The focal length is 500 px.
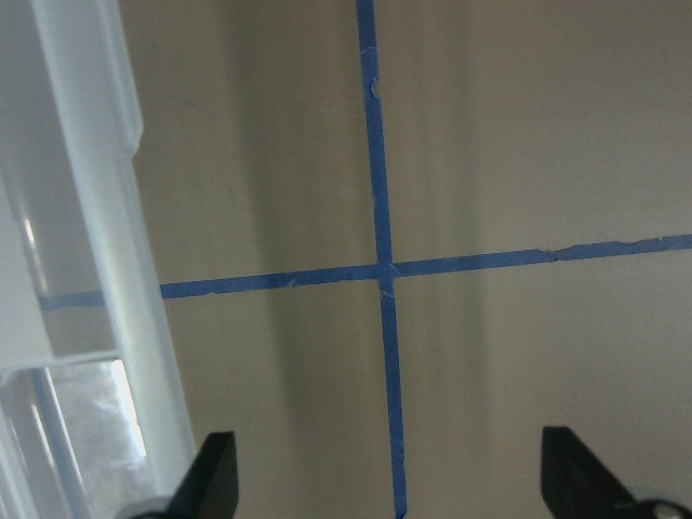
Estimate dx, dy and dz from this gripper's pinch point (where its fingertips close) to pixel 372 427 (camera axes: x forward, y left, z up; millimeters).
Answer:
(201, -6, -63)

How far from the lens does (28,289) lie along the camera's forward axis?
1.050ft

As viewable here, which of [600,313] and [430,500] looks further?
[430,500]

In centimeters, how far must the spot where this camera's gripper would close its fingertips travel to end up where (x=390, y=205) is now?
18.5

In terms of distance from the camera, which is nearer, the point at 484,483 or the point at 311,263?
the point at 311,263

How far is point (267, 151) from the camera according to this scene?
0.307 metres

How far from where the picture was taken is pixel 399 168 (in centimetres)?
31.4

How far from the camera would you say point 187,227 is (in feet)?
1.038

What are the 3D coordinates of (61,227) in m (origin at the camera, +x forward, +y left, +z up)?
(0.311, 0.178, 0.020)

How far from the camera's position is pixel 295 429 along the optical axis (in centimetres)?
35.8

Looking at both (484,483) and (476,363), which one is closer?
(476,363)

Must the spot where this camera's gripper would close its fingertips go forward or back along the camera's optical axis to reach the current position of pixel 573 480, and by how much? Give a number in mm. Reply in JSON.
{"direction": "back", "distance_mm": 37}

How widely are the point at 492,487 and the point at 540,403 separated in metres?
0.076

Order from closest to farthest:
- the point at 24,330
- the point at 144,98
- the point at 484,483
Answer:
the point at 144,98, the point at 24,330, the point at 484,483

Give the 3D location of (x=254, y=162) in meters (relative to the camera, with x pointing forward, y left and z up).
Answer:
(0.308, 0.057, 0.059)

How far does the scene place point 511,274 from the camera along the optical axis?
0.336m

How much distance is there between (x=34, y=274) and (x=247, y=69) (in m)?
0.186

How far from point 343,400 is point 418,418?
5.7 centimetres

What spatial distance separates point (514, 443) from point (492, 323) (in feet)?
0.323

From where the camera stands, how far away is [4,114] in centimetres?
29.2

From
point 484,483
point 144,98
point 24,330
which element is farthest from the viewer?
point 484,483

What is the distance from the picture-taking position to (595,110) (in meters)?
0.311

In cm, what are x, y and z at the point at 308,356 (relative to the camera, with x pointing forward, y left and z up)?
(34.4, 2.7, -6.6)

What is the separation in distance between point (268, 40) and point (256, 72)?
0.019m

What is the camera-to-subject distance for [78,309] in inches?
12.82

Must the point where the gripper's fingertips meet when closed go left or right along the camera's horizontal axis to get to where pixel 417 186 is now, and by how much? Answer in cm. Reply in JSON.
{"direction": "right", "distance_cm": 3.2}

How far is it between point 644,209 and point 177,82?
12.00 inches
